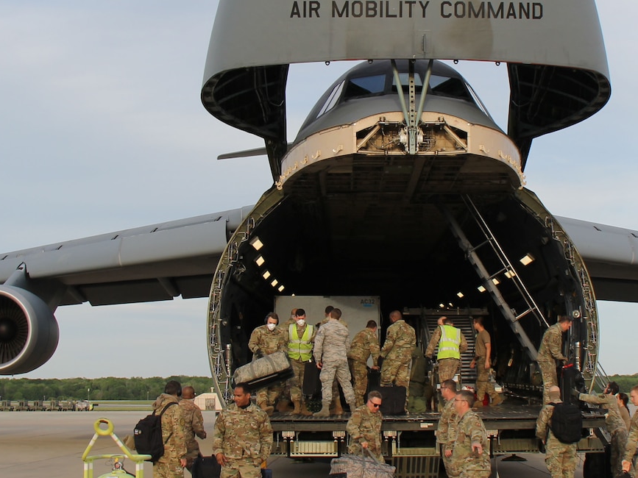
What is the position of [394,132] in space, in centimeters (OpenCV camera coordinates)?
(66, -92, 819)

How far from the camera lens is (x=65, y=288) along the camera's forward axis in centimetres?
1501

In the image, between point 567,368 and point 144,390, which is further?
point 144,390

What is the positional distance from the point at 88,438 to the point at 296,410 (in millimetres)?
10852

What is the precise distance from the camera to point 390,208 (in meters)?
11.0

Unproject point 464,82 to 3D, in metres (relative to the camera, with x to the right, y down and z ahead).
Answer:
(1.49, -1.60, 9.66)

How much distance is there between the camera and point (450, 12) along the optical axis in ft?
26.3

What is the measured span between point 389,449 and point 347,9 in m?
3.77

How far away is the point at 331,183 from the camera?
388 inches

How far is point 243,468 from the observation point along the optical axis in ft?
24.1

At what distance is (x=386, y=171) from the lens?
30.6 feet

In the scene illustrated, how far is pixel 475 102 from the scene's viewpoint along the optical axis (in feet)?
31.3

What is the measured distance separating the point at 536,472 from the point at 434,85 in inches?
200

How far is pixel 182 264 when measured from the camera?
552 inches

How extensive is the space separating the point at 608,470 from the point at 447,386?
2.19 meters

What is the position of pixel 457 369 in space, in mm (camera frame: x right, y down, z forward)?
(1419, 1327, 9736)

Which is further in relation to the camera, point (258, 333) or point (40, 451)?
point (40, 451)

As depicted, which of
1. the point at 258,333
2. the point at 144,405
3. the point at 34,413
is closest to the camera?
the point at 258,333

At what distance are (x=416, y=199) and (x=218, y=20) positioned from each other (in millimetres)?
3125

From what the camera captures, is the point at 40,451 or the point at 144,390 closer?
the point at 40,451

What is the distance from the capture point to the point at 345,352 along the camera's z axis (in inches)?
378

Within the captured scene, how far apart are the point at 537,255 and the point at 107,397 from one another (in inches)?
2572

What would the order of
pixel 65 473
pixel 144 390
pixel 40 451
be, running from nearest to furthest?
pixel 65 473 < pixel 40 451 < pixel 144 390
